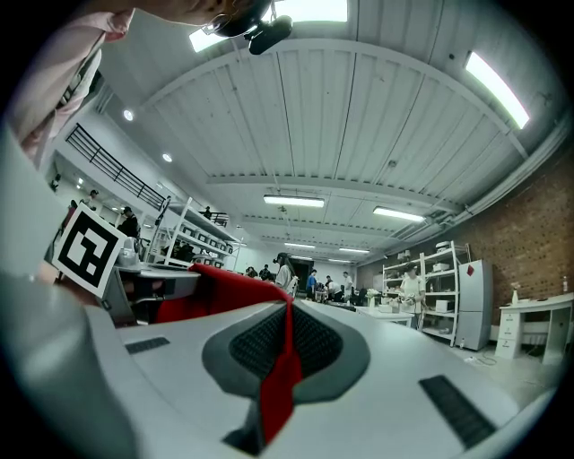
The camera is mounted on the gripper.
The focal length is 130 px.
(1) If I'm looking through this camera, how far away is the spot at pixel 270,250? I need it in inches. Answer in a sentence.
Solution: The range from the camera to the spot at pixel 270,250 is 218.1 in.
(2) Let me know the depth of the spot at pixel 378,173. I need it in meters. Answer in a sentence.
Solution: Seen from the camera, the spot at pixel 378,173 lies at a depth of 1.954 m.
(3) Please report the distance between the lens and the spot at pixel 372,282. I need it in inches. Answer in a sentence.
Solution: The z-distance from the camera to the spot at pixel 372,282 is 181.2 in.
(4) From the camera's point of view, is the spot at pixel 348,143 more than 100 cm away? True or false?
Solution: True
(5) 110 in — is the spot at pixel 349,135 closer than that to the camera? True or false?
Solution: True
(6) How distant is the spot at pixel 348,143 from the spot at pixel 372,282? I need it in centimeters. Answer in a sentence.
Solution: The vector from the spot at pixel 372,282 to the spot at pixel 348,143 has a length of 499.8 cm.
